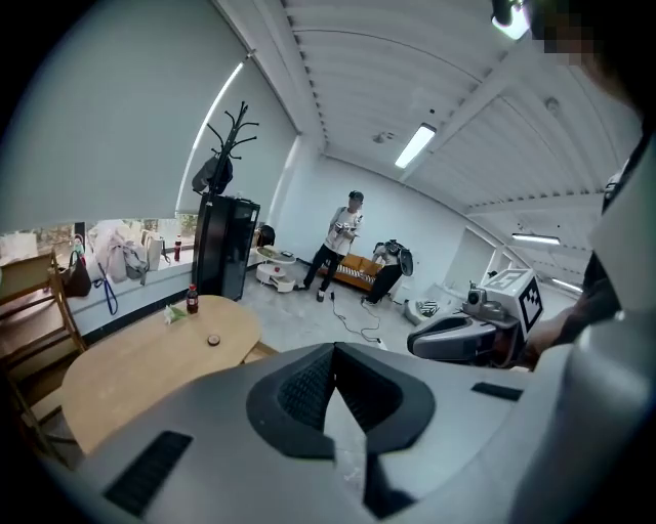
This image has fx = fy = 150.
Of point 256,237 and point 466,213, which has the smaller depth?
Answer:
Measured from the camera, the closer of point 256,237 and point 466,213 is point 256,237.
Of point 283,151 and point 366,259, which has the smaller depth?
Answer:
Measured from the camera, the closer of point 283,151 and point 366,259 is point 283,151.
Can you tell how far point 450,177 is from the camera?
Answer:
Seen from the camera, point 450,177 lies at a depth of 2.30 m.
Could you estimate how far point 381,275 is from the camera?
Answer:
Point 381,275 is at a depth of 2.43 m.
